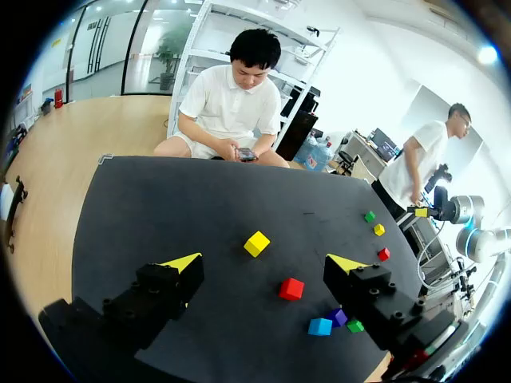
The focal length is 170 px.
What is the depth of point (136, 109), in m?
1.759
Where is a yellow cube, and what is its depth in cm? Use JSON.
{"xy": [255, 243], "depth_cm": 28.2}
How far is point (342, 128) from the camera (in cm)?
249.9
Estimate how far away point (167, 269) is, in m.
0.070
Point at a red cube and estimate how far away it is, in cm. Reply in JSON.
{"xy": [291, 290], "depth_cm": 24.5}
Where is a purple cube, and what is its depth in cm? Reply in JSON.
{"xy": [339, 317], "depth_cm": 23.0}
